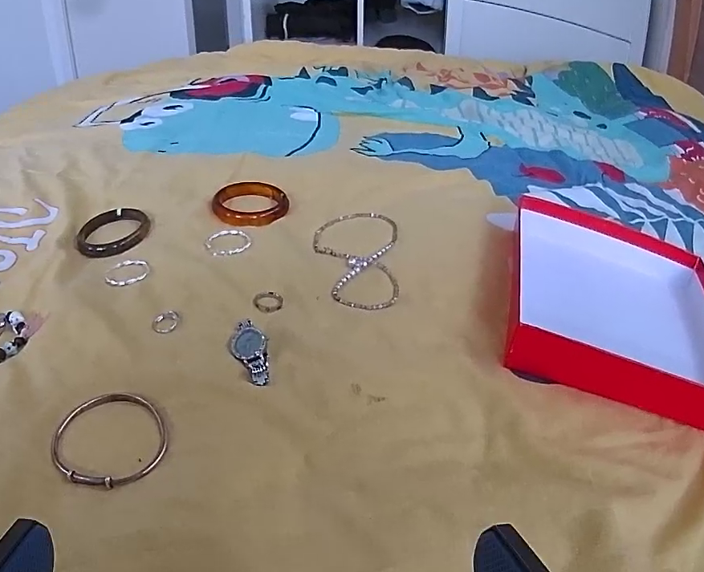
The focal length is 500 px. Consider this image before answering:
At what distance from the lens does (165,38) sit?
1.804 m

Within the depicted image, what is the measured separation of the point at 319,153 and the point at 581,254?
0.327 m

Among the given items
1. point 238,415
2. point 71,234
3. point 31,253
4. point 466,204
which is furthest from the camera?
point 466,204

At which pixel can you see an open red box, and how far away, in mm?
[627, 310], 395 mm

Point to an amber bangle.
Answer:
(251, 203)

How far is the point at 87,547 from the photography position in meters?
0.191

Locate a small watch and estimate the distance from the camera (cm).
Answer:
(251, 350), 32.0 cm

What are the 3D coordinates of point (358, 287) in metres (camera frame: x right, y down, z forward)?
(0.005, 0.001, 0.387)

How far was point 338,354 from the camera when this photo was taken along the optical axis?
1.060 ft

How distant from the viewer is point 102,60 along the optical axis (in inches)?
78.89

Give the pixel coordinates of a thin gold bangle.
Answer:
[109,440]

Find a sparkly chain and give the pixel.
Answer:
[358, 261]

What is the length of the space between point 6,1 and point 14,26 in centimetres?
14.4

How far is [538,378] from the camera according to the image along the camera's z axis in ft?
1.026

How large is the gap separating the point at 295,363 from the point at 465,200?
29.2 cm

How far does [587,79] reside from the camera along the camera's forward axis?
1.053 meters

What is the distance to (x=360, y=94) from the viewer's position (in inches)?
33.47

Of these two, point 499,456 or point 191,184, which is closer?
point 499,456

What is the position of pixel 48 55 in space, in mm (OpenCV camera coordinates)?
(-1449, -1280, 2009)

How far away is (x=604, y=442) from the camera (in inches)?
10.79

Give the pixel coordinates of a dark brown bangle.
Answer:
(111,231)

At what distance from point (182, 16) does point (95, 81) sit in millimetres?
831

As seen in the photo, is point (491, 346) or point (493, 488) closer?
point (493, 488)
